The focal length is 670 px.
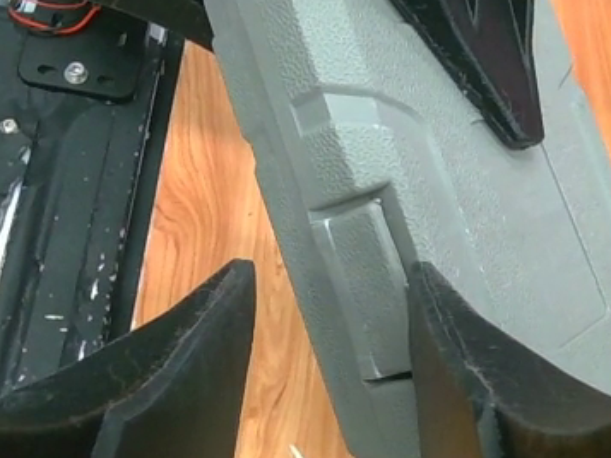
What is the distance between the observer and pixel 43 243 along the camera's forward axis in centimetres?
39.1

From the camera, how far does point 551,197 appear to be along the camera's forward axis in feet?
0.619

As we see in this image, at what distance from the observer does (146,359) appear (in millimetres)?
92

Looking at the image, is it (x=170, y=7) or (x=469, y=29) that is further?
(x=170, y=7)

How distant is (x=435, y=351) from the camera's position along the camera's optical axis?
9.8cm

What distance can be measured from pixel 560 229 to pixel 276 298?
23.8 cm

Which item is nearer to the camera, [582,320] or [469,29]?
[469,29]

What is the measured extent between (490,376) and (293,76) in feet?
0.300

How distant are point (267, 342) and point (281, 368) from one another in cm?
1.7

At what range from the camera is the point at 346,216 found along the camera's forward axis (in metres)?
0.154

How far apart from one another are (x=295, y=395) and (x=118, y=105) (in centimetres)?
21.1

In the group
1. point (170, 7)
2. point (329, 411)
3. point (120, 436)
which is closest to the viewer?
point (120, 436)

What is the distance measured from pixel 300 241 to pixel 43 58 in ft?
1.064

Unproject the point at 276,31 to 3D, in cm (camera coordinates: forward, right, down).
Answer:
(15.4, -0.7, -4.6)

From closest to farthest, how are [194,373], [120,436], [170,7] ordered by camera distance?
[120,436] < [194,373] < [170,7]

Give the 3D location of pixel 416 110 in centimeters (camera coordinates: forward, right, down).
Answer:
(15.8, 2.7, -2.9)

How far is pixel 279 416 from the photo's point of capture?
38.7 centimetres

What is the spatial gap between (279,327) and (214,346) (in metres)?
0.297

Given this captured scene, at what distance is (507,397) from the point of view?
7.5 cm

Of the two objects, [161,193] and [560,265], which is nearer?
[560,265]

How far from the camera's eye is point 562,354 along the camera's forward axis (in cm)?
17.9

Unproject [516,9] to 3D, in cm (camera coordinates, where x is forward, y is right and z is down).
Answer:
(17.6, 5.8, -6.1)

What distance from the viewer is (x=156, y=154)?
0.424 metres
